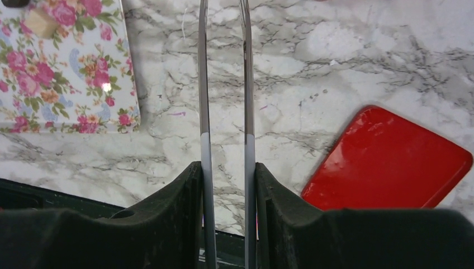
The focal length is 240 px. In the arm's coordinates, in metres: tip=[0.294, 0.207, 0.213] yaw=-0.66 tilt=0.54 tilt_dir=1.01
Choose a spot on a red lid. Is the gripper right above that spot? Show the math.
Red lid: at (392, 166)
Where the gripper would land: (243, 102)
Gap right in the picture: about 0.220 m
Gap up in the picture: about -0.095 m
Picture right, in the arm's axes = (cos(yaw), sin(yaw)) = (cos(-0.66), sin(-0.66)) = (0.790, -0.613)
Picture up, in the arm's axes = (-sin(yaw), cos(yaw)) = (0.613, 0.790)
Move = gap right * picture right + gap up * picture up = 0.220 * (0.790, -0.613) + (-0.095) * (0.613, 0.790) = (0.116, -0.210) m
Goal = tip + move = (0.294, 0.207) + (0.116, -0.210) = (0.410, -0.003) m
Distance to move = sqrt(0.116^2 + (-0.210)^2) = 0.240 m
Lined up (within 0.02 m)? 0.240 >= 0.02, so no
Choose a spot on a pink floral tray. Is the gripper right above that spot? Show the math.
Pink floral tray: at (68, 91)
Where the gripper would land: (243, 102)
Gap right in the picture: about -0.247 m
Gap up in the picture: about 0.017 m
Picture right, in the arm's axes = (cos(yaw), sin(yaw)) = (cos(-0.66), sin(-0.66)) = (0.790, -0.613)
Picture up, in the arm's axes = (-sin(yaw), cos(yaw)) = (0.613, 0.790)
Move = gap right * picture right + gap up * picture up = -0.247 * (0.790, -0.613) + 0.017 * (0.613, 0.790) = (-0.185, 0.165) m
Goal = tip + move = (0.294, 0.207) + (-0.185, 0.165) = (0.109, 0.372) m
Distance to move = sqrt((-0.185)^2 + 0.165^2) = 0.248 m
Lined up (within 0.02 m)? 0.248 >= 0.02, so no
